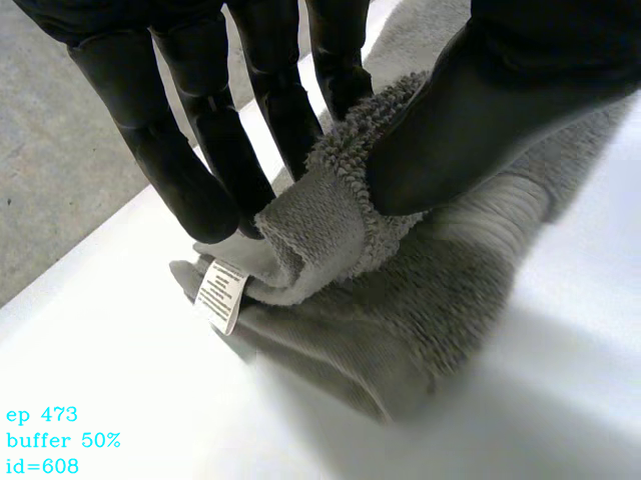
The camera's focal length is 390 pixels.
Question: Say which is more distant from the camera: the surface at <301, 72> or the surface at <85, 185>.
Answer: the surface at <301, 72>

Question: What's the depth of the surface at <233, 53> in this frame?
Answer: around 66.2 cm

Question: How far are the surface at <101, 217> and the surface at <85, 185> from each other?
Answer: around 5.3 cm

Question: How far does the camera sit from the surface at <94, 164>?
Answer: around 58.5 cm

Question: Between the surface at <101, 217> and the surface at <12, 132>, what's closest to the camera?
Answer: the surface at <12, 132>

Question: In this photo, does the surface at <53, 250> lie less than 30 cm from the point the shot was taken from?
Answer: no

